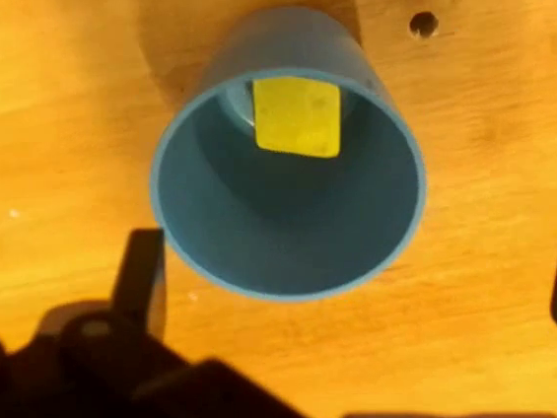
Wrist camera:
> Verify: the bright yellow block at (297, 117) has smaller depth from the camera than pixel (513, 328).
Yes.
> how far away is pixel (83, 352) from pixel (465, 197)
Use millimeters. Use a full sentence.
From pixel (465, 197) to pixel (83, 352) it is 217 millimeters.
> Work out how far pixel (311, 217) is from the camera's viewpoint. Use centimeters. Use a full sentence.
From where the picture was taken, pixel (311, 217) is about 24.0 centimeters away.
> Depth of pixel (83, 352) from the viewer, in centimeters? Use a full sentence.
From the viewpoint of this photo, pixel (83, 352) is 10.6 centimeters away.
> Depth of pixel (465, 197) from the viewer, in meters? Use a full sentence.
Pixel (465, 197) lies at roughly 0.295 meters from the camera.
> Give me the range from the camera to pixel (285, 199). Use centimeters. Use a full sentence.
Pixel (285, 199) is at a depth of 25.0 centimeters.
